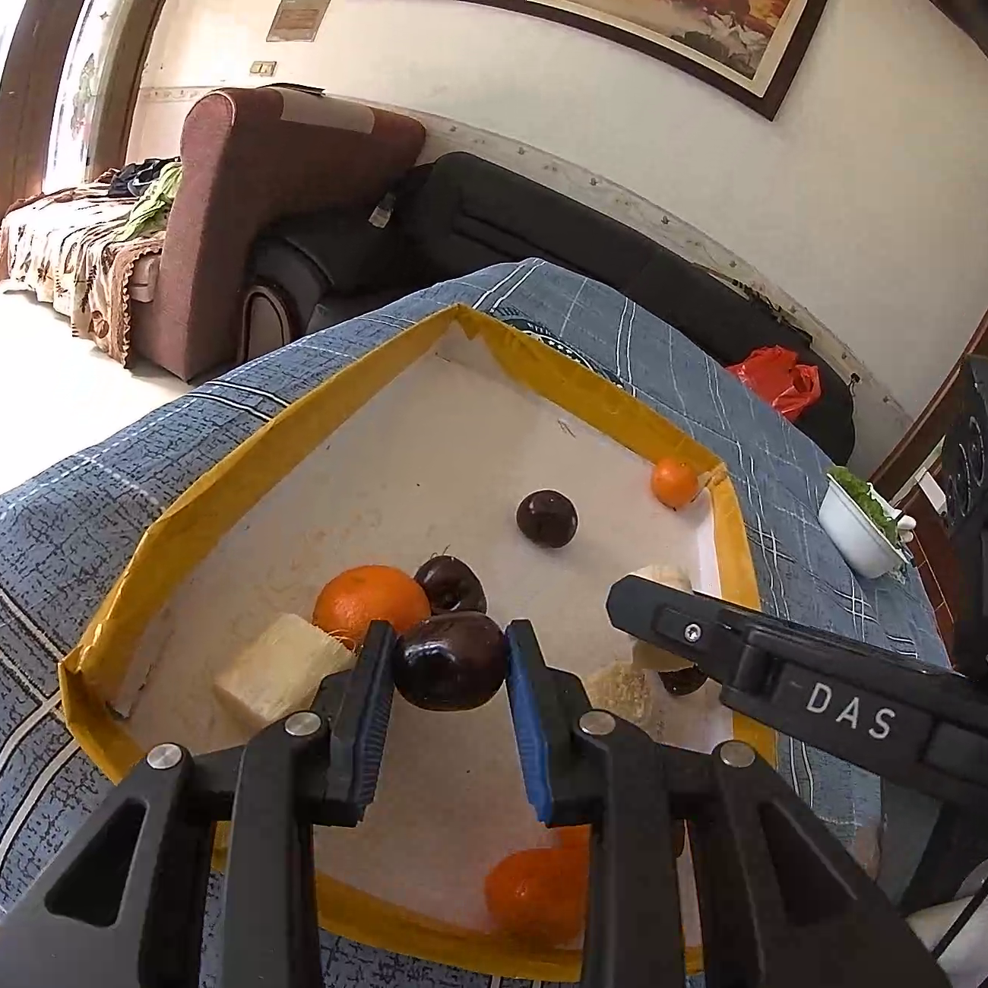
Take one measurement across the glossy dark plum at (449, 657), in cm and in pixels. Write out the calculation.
Actual size ~ 2.4 cm
Edge pixels: (449, 613), (449, 710)
Apparent size = 710 - 613 = 97 px
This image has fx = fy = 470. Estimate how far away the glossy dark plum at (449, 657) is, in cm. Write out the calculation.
Depth = focal length * actual size / apparent size = 470 * 2.4 / 97 = 11.6 cm
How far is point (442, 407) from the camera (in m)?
0.272
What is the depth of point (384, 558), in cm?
18.7
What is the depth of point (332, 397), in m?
0.194
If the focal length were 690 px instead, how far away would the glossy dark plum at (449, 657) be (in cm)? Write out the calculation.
Depth = focal length * actual size / apparent size = 690 * 2.4 / 97 = 17.1 cm
